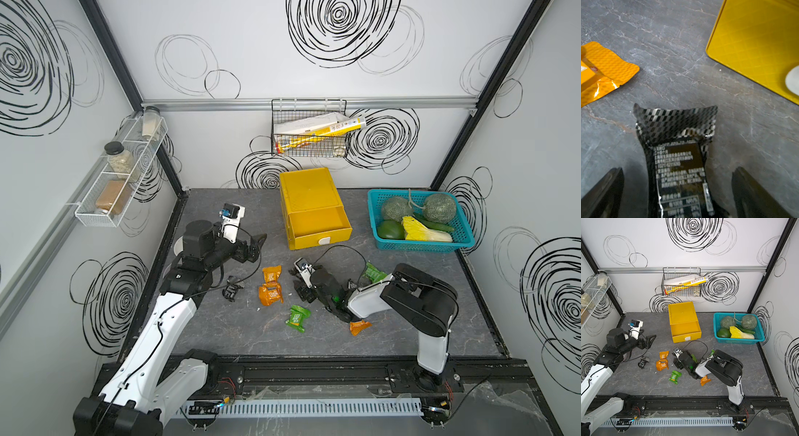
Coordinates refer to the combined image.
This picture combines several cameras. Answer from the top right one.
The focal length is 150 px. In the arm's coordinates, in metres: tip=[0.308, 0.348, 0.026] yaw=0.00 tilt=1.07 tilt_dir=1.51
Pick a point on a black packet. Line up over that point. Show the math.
Black packet: pixel (676, 153)
Going straight down, the gripper lands at: (678, 174)
Gap right in the image ≈ -0.001 m
Gap up in the image ≈ 0.012 m
Image right, in the arm's axes = (cos(yaw), sin(yaw)) = (cos(0.00), sin(0.00)) = (1.000, 0.000)
Image up, in the arm's axes = (-sin(yaw), cos(yaw)) = (0.000, 1.000)
Move = gap right × image right + gap up × image up = -0.001 × (1.000, 0.000) + 0.012 × (0.000, 1.000) = (-0.001, 0.012) m
New position = tip + move = (0.308, 0.348) + (-0.001, 0.012) = (0.307, 0.360) m
Length of the move = √((-0.001)² + 0.012²) = 0.012 m
Already lined up (within 0.02 m)? 0.012 < 0.02, so yes
